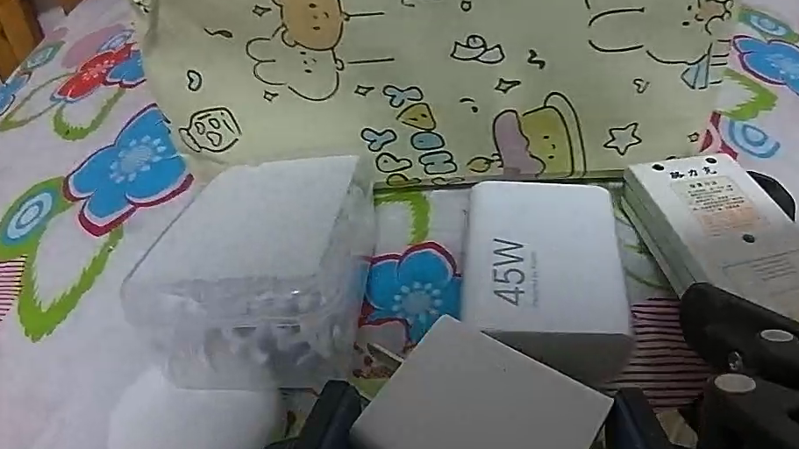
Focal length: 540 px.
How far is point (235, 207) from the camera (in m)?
0.143
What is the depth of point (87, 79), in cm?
28.7
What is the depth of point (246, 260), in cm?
12.2
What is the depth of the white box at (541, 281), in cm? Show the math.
Actual span ~ 4.4 cm
Edges: (463, 277), (624, 286)
Span in pixels = sqrt((624 - 463)**2 + (286 - 277)**2) = 161 px
Distance = focal length * actual span / span in pixels = 540 * 4.4 / 161 = 14.8 cm
